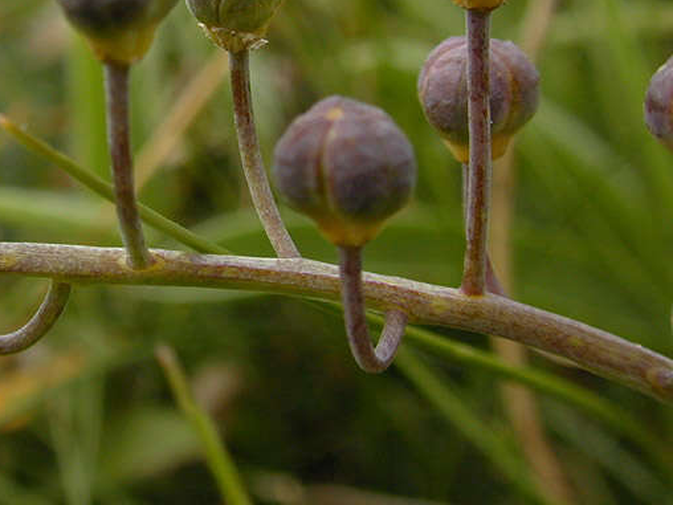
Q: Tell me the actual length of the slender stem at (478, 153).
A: 1.3 centimetres
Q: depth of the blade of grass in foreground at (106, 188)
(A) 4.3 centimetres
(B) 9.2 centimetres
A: (B)
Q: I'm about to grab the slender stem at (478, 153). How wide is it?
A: 0.1 centimetres
